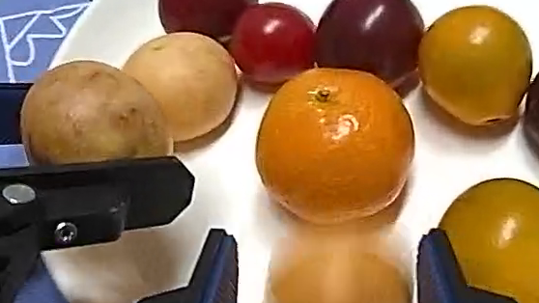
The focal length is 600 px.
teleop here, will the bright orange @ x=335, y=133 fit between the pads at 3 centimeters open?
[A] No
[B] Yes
[A]
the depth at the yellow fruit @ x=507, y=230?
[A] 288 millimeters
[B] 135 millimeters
[B]
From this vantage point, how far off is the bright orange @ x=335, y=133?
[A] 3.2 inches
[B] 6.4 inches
[B]
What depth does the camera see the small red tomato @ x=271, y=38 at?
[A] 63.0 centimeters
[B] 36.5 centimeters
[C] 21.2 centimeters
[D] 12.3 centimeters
[C]
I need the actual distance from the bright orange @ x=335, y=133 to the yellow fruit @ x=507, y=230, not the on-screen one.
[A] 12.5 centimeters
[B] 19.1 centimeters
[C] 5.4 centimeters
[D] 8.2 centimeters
[C]
